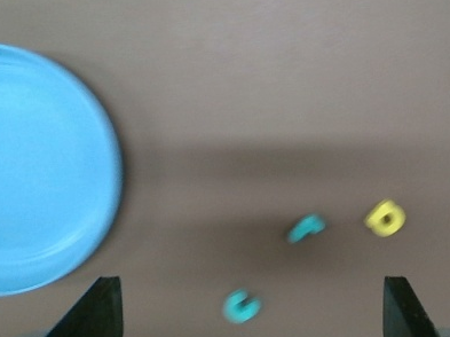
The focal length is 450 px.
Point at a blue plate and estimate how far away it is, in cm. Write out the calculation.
Location: (2, 170)
Edges: (17, 47), (17, 292)
Size in the image = 292 - 47 = 245 px
True size ~ 19.4 cm
Depth = focal length * true size / size in the image = 450 * 19.4 / 245 = 35.6 cm
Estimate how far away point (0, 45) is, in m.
0.332
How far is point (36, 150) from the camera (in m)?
0.358
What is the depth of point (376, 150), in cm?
37.5
